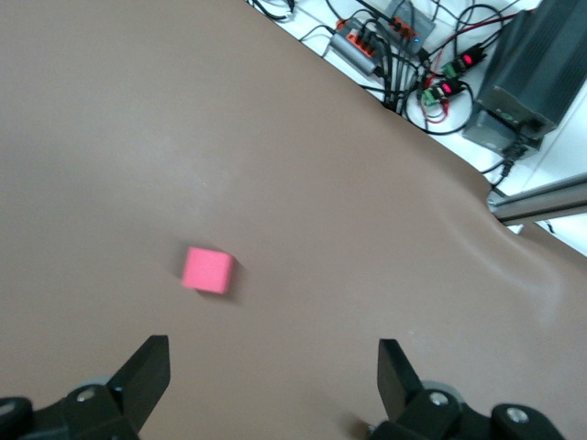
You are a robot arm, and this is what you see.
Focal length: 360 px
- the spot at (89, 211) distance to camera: 59.2 cm
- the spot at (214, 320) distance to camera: 58.4 cm
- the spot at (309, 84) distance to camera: 64.1 cm
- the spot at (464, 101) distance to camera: 64.9 cm
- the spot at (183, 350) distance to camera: 57.5 cm
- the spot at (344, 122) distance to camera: 63.7 cm
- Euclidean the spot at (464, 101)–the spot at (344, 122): 22.8 cm
